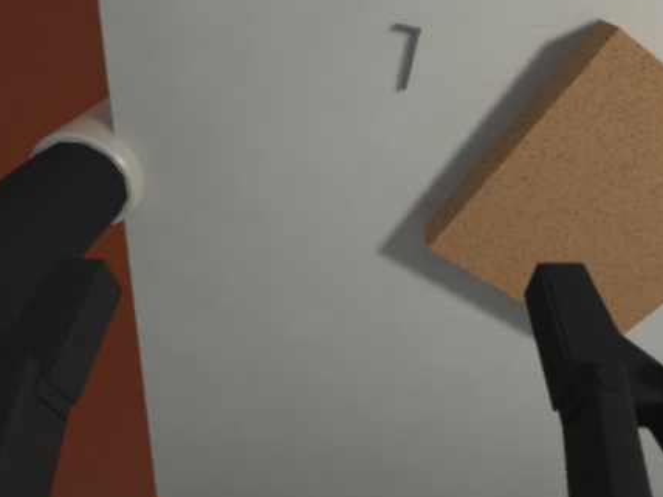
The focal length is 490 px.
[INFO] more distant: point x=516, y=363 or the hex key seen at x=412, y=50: point x=516, y=363
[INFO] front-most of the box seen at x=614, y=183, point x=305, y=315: the box seen at x=614, y=183
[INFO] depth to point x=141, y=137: 17 in
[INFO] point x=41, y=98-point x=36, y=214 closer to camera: point x=36, y=214
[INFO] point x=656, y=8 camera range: 13 in
